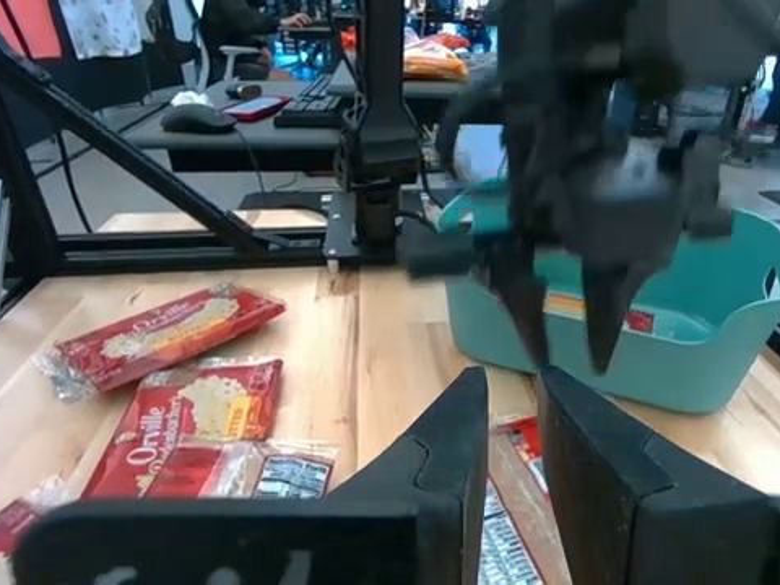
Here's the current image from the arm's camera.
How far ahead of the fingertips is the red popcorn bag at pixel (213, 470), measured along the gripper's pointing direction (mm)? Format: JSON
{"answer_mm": 166}
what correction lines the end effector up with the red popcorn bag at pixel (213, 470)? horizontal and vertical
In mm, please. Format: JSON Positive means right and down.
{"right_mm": -166, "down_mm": 157}
